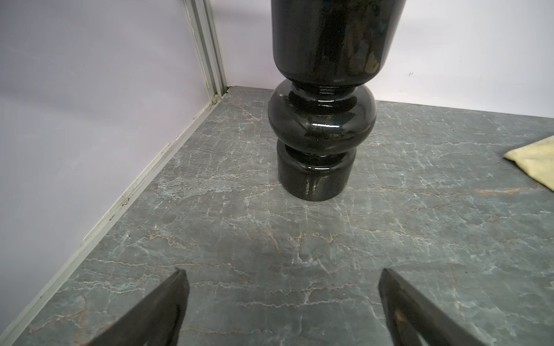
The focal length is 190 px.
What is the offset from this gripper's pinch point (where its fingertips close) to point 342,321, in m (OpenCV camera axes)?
(0.051, 0.062, 0.059)

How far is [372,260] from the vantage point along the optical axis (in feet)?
0.605

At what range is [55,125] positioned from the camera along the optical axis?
20.3 centimetres

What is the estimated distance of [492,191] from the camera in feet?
0.759

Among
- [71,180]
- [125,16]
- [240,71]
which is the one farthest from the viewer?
[240,71]

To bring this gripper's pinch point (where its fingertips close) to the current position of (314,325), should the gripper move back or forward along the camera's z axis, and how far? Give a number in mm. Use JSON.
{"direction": "forward", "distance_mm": 59}

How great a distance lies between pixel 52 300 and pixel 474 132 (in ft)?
1.798

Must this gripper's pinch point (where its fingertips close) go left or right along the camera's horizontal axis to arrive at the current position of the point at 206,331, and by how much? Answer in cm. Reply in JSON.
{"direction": "left", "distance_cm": 5.7}

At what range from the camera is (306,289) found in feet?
0.559

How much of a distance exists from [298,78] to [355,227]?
5.95 inches

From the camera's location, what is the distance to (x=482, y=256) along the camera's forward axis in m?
0.184

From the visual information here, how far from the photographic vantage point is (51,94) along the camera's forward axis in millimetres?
198

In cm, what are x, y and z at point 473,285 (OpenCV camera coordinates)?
(16.9, 9.4, 16.8)

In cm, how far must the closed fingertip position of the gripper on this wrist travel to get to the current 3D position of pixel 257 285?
9.3

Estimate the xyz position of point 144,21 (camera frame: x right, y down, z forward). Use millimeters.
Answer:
(-193, -202, 280)

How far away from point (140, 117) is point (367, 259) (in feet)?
1.138

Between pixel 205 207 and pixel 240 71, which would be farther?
pixel 240 71

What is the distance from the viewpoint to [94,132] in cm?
23.8

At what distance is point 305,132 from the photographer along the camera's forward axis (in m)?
0.168

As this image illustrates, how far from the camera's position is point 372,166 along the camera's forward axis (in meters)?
0.263

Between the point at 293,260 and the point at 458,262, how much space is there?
0.503 ft

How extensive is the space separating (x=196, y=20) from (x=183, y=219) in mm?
348

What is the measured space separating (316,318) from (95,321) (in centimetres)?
18.2

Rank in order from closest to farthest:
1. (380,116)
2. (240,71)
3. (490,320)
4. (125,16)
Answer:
(490,320) → (125,16) → (380,116) → (240,71)

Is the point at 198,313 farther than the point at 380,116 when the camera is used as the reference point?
No

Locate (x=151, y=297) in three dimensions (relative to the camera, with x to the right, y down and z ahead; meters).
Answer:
(-0.052, 0.049, 0.079)

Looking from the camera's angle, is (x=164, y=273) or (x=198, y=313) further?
(x=164, y=273)
